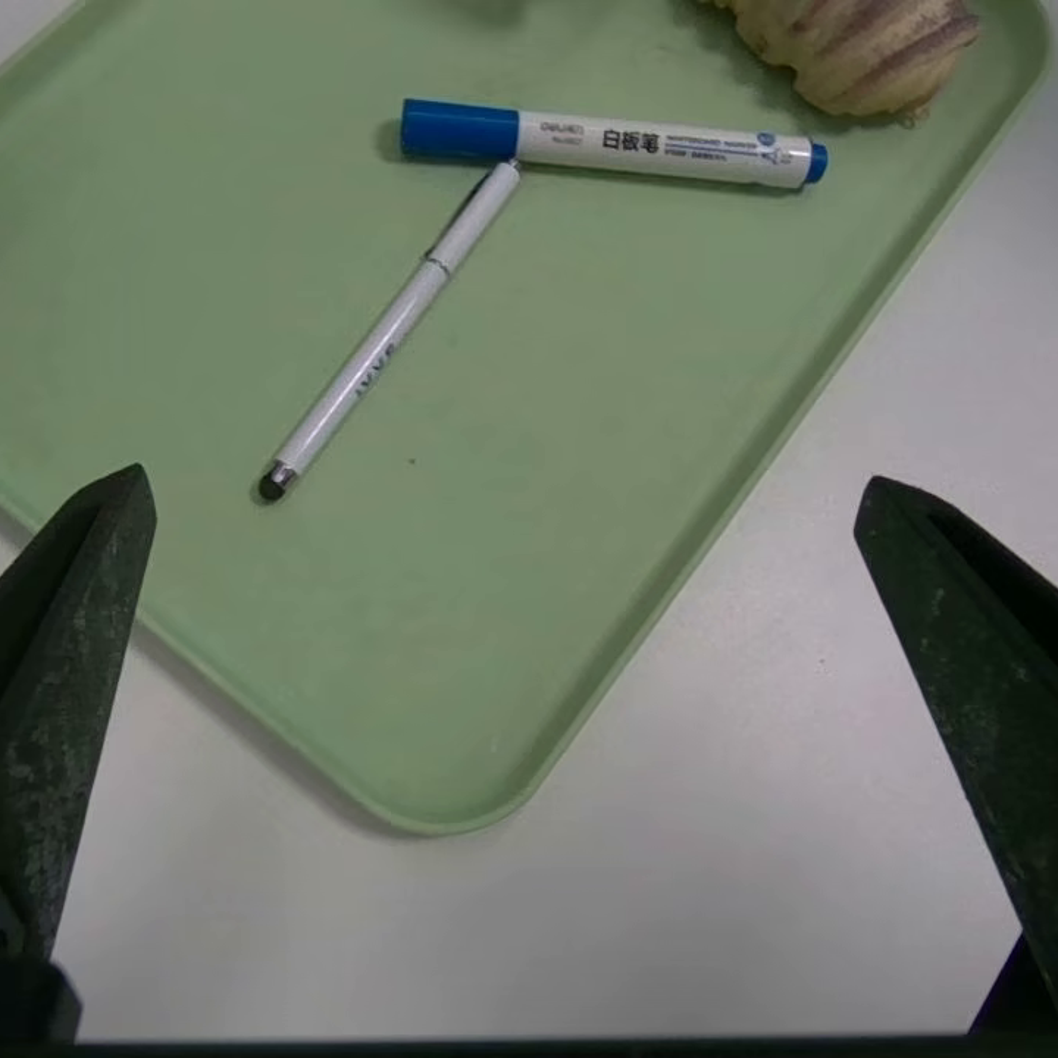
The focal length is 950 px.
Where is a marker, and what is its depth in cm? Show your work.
Location: (447, 130)
Edges: (402, 126), (828, 164)
Size in the image = sqrt((828 - 402)**2 + (164 - 126)**2) = 428 px
Actual size ~ 14.2 cm
Depth = focal length * actual size / size in the image = 950 * 14.2 / 428 = 31.5 cm
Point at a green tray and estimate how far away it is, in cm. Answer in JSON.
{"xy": [94, 288], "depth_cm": 29.3}
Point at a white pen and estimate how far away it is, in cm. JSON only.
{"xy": [487, 200], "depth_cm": 30.7}
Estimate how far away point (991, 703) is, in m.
0.094
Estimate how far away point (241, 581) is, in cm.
27.5
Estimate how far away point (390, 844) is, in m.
0.262
